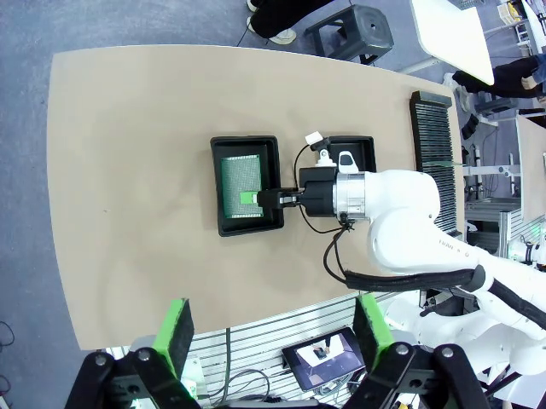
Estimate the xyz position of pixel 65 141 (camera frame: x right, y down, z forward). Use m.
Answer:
(-0.385, -0.125, 0.469)

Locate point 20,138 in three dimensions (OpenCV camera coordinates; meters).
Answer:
(-1.176, -0.327, 1.056)

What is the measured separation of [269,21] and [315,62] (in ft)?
2.742

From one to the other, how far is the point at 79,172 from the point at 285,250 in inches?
17.84

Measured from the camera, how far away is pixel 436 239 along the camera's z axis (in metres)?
0.395

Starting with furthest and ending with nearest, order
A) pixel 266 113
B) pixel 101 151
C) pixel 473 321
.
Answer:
1. pixel 473 321
2. pixel 266 113
3. pixel 101 151

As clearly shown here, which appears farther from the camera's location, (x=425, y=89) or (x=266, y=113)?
(x=425, y=89)

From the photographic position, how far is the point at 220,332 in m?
0.755

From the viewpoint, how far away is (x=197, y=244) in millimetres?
589

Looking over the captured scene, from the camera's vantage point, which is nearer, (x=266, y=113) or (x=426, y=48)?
(x=266, y=113)

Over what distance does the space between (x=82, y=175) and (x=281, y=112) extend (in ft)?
1.409

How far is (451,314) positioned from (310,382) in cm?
239.0

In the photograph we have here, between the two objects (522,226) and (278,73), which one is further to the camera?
(522,226)

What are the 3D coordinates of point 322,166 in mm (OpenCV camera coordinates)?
(86, -73, 529)

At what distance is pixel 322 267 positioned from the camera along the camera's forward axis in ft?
2.341

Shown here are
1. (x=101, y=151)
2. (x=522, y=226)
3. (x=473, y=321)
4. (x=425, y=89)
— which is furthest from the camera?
(x=522, y=226)

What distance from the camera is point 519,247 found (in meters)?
1.461

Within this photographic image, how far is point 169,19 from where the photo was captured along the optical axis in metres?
1.303

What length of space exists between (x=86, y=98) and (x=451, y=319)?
3.661ft

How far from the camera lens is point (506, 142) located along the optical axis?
2865 mm

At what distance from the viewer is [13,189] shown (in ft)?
3.471

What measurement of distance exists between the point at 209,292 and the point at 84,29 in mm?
1426

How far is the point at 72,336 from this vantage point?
3.925 feet
